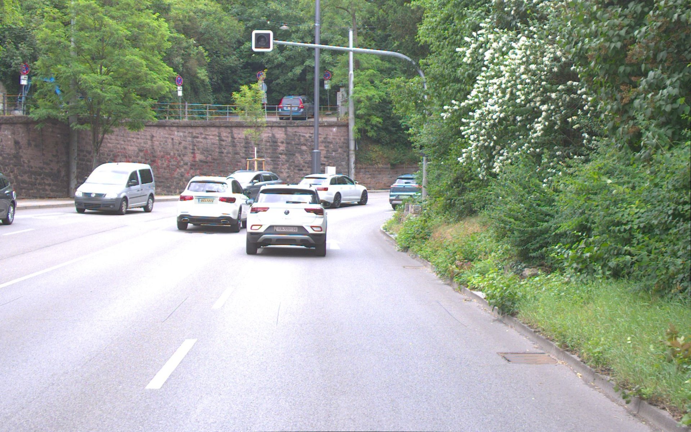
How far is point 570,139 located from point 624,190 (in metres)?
5.50

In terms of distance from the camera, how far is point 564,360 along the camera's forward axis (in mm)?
11537

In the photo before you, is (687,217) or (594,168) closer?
(687,217)

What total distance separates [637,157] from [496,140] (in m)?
5.76

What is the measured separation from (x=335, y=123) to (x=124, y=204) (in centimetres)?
2920

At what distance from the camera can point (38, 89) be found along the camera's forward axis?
215ft

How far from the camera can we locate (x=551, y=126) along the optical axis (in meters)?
18.7

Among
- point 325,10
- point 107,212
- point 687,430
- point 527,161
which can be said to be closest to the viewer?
point 687,430

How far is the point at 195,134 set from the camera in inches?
2512

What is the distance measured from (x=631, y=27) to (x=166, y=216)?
30.7 metres

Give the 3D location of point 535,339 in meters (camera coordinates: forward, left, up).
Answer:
(13.07, -2.04, -1.35)

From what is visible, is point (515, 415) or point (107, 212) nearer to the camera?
point (515, 415)

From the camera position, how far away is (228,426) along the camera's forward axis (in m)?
8.24

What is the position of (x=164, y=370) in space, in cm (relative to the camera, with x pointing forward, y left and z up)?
(1056, 153, -136)

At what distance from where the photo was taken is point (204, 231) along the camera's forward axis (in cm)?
3636

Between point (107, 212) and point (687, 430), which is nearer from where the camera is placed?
point (687, 430)

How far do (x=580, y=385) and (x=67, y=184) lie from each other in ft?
155

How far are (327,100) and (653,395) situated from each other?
2428 inches

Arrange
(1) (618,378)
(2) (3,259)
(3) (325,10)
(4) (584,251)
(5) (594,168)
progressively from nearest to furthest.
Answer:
(1) (618,378), (4) (584,251), (5) (594,168), (2) (3,259), (3) (325,10)

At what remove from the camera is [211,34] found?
78.1 metres

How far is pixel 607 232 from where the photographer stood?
13.7 metres

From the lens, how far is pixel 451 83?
2715 centimetres

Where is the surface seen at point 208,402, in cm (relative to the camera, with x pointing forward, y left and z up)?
(898, 98, -138)
